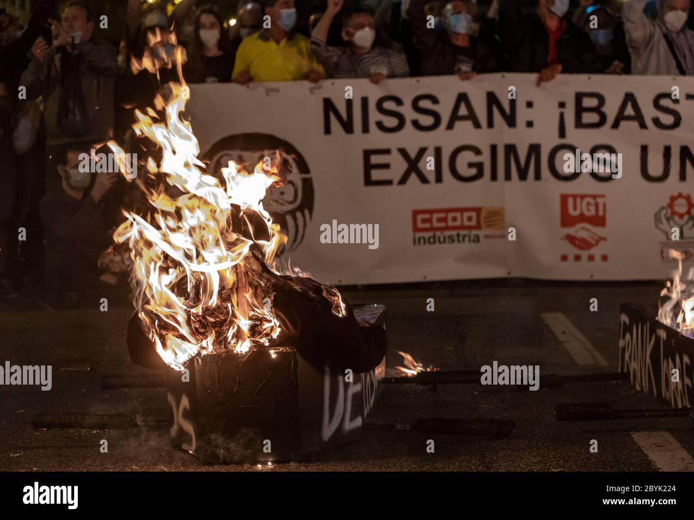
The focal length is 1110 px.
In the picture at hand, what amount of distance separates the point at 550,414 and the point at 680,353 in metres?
0.82

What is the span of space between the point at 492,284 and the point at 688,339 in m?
4.69

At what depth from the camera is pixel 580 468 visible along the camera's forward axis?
5.42m

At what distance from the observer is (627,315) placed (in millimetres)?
7375

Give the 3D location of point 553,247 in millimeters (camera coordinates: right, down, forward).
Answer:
(1930, -120, 10418)

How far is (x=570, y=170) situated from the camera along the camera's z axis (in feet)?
34.4

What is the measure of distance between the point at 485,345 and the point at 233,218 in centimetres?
317

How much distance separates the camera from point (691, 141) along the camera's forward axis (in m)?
10.6

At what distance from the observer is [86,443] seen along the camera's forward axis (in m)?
6.06

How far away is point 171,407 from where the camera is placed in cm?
582

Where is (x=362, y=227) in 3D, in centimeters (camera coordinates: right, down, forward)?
(14, -30, 1047)

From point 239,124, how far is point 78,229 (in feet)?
5.94

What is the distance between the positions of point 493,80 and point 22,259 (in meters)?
5.19

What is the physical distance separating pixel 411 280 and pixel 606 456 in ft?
16.2

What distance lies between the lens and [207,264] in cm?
562

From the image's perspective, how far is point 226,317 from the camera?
5677mm

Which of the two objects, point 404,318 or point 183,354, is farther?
point 404,318

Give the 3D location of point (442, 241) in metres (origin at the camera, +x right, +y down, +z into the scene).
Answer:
(0.90, -0.17, 10.44)

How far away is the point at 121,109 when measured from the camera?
10645mm
